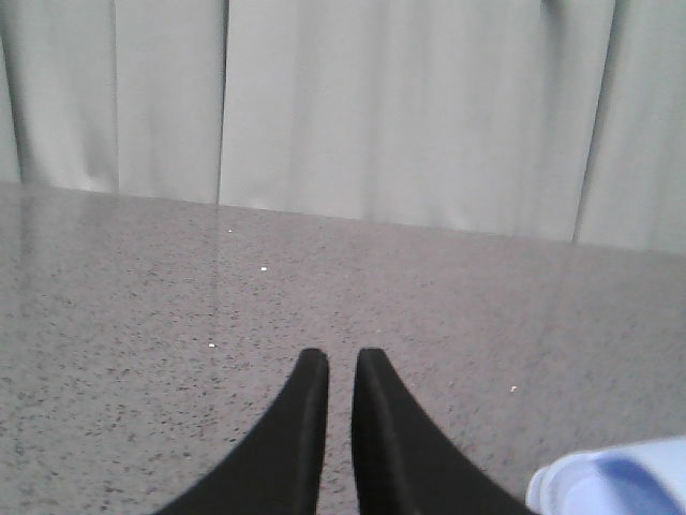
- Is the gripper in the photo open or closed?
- Nearly closed, with a narrow gap
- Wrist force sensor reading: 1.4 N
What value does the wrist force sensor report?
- 1.4 N
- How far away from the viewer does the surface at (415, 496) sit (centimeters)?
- approximately 7cm
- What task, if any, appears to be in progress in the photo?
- No clear task is evident
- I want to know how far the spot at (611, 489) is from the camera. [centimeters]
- approximately 23cm
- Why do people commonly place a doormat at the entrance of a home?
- A doormat lets people wipe dirt and moisture from their shoes before entering.
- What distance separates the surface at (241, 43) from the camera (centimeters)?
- approximately 58cm
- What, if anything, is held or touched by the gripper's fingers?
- Nothing
